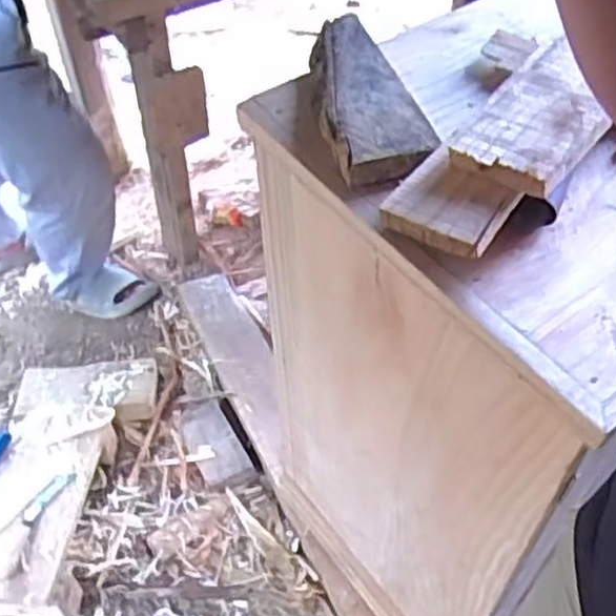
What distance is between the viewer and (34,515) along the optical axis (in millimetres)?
1366

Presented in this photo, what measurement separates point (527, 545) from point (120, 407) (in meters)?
1.038

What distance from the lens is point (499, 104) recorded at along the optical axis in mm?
643

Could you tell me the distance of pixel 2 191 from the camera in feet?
6.309

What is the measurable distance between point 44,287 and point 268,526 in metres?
0.984

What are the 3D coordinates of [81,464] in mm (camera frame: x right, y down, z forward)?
(-398, 279, 1432)

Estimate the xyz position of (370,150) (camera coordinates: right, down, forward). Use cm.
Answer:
(5.6, -13.6, 66.0)

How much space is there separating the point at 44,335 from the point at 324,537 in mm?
905

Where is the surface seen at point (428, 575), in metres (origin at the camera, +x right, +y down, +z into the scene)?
(0.162, 0.353, 1.004)

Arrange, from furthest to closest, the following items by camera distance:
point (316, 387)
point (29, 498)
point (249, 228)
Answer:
point (249, 228) > point (29, 498) > point (316, 387)

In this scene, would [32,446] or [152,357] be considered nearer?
[32,446]

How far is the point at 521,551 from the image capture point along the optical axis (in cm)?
74.3

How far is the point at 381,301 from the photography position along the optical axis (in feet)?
2.409

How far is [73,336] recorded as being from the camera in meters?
1.844

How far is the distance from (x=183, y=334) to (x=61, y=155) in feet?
1.472

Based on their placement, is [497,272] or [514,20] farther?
[514,20]

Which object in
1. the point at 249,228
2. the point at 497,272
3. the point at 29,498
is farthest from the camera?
the point at 249,228

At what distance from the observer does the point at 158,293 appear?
185.9cm

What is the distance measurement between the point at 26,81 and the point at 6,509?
0.744 meters

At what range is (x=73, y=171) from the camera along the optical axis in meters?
1.538

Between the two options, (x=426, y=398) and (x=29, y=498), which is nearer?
(x=426, y=398)

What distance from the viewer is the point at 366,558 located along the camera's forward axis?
1196mm

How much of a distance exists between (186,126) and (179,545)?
784 mm
